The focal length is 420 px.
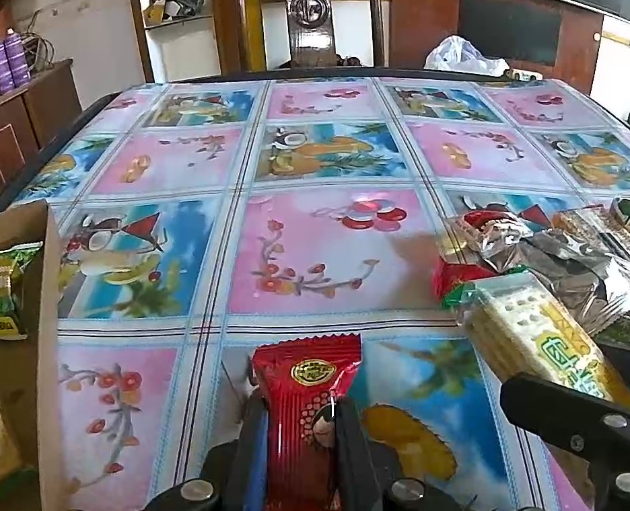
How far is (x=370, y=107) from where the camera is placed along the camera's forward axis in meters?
0.465

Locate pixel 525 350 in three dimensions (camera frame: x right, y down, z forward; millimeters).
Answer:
(73, 31, 127)

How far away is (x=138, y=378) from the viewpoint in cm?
18.8

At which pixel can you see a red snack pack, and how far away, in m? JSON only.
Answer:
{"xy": [305, 427], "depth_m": 0.106}

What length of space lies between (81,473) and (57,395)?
4.7cm

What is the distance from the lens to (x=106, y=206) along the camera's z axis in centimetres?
31.7

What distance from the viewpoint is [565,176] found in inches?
13.58

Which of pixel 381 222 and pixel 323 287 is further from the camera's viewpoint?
pixel 381 222

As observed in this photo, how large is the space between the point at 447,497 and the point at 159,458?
0.134 meters

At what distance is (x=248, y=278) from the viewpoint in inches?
9.51

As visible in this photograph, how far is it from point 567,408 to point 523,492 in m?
0.064

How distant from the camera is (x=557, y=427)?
101mm

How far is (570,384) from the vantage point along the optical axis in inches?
4.60

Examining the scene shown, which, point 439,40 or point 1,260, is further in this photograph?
point 439,40

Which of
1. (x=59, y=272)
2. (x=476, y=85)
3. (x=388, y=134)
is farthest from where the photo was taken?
(x=476, y=85)

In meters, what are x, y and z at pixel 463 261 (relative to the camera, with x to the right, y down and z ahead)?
(0.092, 0.003, 0.246)

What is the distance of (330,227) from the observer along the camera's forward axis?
277 millimetres

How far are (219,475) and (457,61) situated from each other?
5.273 feet
